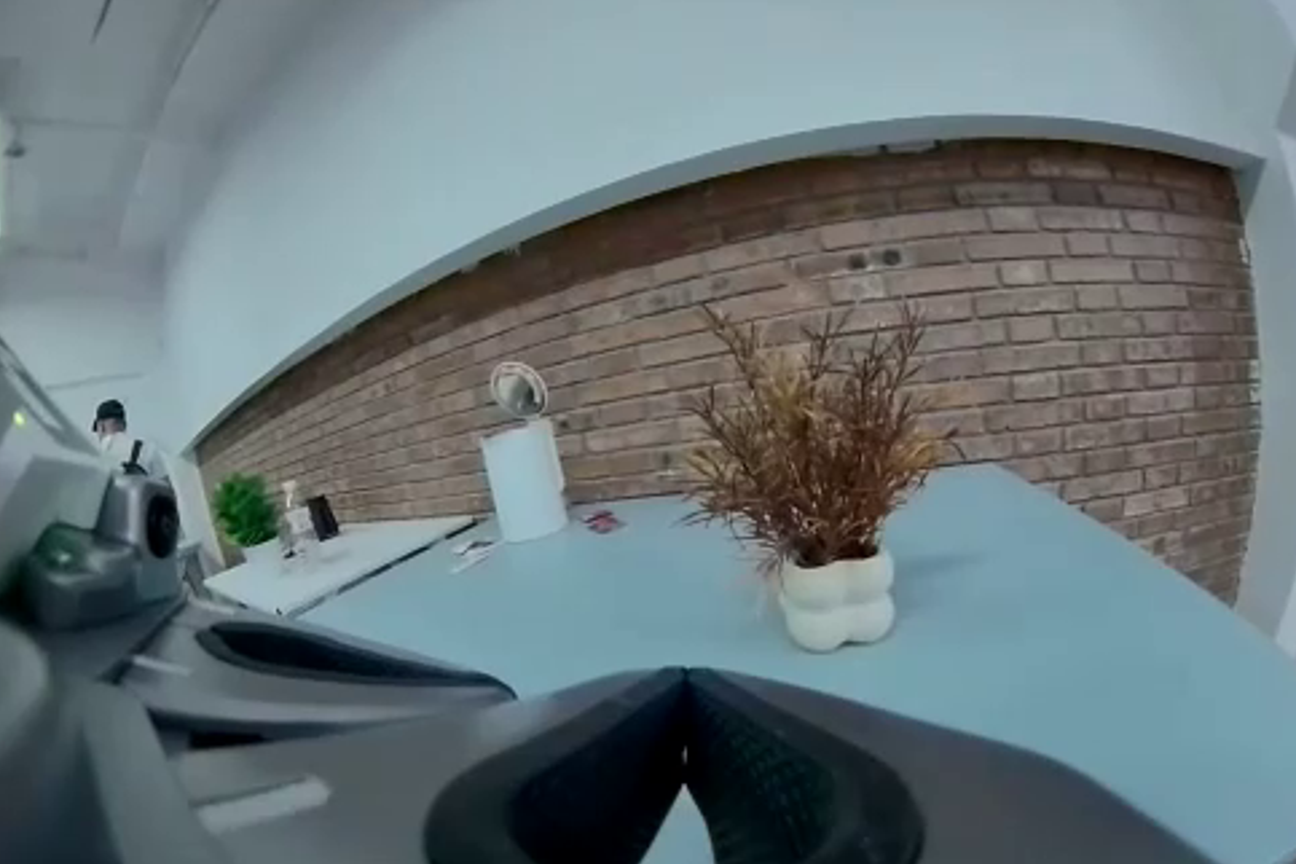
- the small white pot at [833, 605] width across: 0.086 metres
- the small white pot at [833, 605] depth from viewpoint: 0.293 metres
- the plant at [822, 441] depth (from camera): 0.253 metres
